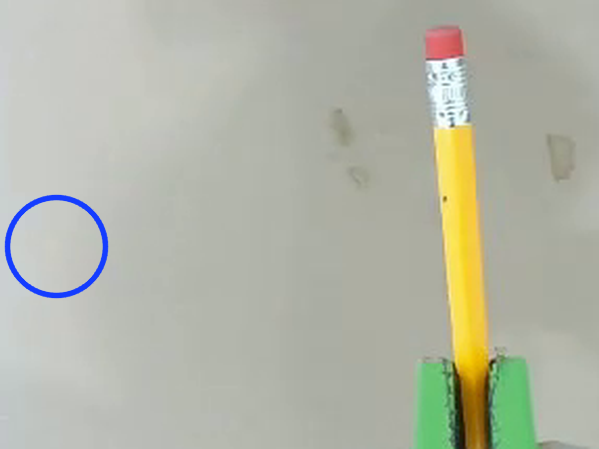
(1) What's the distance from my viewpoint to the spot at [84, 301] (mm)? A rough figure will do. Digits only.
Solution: 235
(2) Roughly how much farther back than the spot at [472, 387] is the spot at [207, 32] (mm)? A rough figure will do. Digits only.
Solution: 56
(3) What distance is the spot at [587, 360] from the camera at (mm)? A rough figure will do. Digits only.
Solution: 203
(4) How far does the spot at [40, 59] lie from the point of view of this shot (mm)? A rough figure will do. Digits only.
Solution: 210
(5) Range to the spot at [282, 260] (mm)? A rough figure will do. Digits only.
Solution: 214
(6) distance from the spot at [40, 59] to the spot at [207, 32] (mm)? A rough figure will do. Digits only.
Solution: 54
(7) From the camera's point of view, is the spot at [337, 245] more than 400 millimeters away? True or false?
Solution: False
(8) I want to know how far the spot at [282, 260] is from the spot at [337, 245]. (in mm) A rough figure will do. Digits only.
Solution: 17
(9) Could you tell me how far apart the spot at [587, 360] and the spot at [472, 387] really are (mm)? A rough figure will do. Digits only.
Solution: 80
